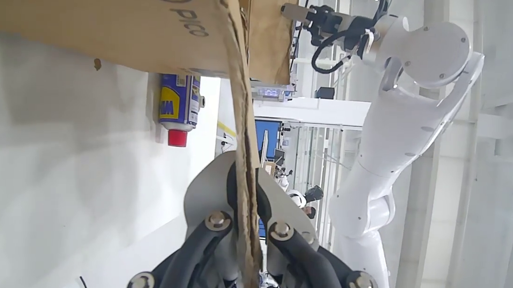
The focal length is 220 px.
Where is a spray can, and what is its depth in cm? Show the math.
Location: (181, 103)
Endpoints: (159, 109), (197, 111)
Span in the image = sqrt((197 - 159)^2 + (111 - 109)^2) = 38 px
Real span: about 6.5 cm
Depth = focal length * real span / span in the image = 220 * 6.5 / 38 = 37.6 cm
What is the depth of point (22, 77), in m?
0.168
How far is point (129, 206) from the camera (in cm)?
33.4
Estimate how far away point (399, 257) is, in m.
5.446
